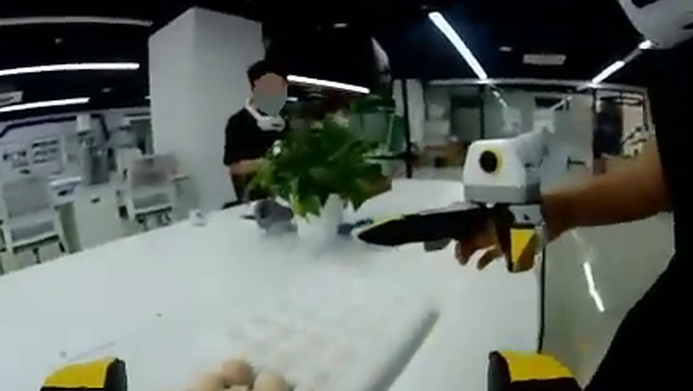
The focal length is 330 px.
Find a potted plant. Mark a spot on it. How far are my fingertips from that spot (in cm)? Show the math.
Where the fingertips would meet: pixel (295, 333), depth ≈ 12.4 cm
Potted plant: pixel (317, 168), depth ≈ 82.6 cm
Forward = object depth − fingertip depth = 82.6 − 12.4 = 70.2 cm
Right of the fingertips ≈ 4.1 cm
Down from the fingertips ≈ -14.0 cm
Straight-line distance = √(forward² + right² + down²) = √(70.2² + 4.1² + (-14.0)²) = 71.7 cm
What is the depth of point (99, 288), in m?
0.652
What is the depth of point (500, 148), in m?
0.280
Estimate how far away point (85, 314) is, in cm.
52.9
